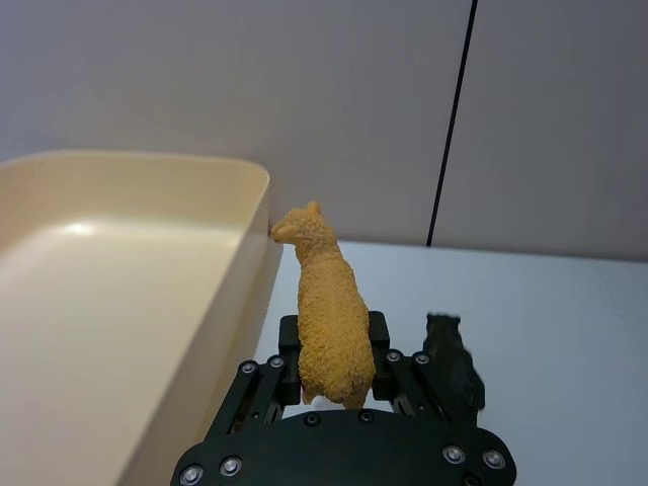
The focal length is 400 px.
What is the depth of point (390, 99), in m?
0.35
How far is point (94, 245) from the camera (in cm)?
38.9
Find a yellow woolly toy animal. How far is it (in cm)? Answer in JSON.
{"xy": [336, 358], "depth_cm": 14.4}
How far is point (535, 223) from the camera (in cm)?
40.4
